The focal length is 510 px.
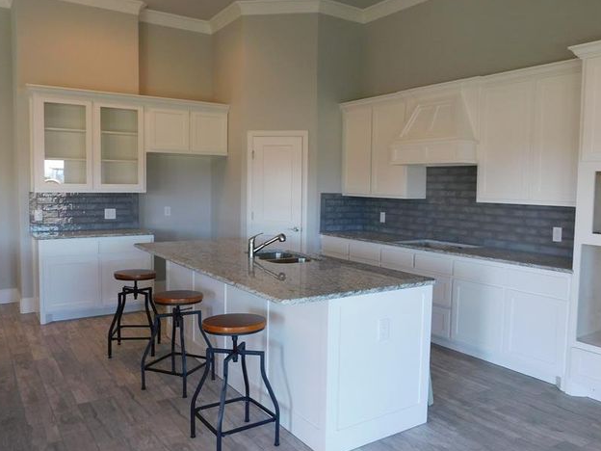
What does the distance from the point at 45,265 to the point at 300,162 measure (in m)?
2.84

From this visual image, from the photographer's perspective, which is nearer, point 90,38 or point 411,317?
point 411,317

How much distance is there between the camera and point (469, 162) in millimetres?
4404

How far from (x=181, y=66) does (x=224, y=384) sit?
4.83m

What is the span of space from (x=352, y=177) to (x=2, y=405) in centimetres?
390

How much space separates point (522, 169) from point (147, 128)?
158 inches

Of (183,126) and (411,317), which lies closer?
(411,317)

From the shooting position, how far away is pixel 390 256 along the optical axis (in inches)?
195

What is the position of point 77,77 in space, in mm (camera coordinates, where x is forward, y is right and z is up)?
(5662, -2417, 1609)

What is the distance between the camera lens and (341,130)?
598cm

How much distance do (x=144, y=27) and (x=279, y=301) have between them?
5014 mm

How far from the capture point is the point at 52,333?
495 centimetres

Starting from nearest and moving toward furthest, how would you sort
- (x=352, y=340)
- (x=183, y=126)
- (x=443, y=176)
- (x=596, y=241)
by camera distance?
(x=352, y=340), (x=596, y=241), (x=443, y=176), (x=183, y=126)

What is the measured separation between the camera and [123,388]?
3.66 metres

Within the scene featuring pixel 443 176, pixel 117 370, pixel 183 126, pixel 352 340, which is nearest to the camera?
pixel 352 340

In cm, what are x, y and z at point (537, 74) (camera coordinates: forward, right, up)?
(389, 185, 118)

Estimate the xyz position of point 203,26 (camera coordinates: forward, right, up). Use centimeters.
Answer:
(658, -123, 255)

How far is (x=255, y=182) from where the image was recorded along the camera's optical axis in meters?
5.96

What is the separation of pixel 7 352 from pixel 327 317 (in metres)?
3.19

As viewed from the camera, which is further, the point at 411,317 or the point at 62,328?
the point at 62,328

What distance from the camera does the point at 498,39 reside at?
4.53 metres

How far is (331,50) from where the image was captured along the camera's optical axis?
5.85m

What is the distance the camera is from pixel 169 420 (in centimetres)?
319
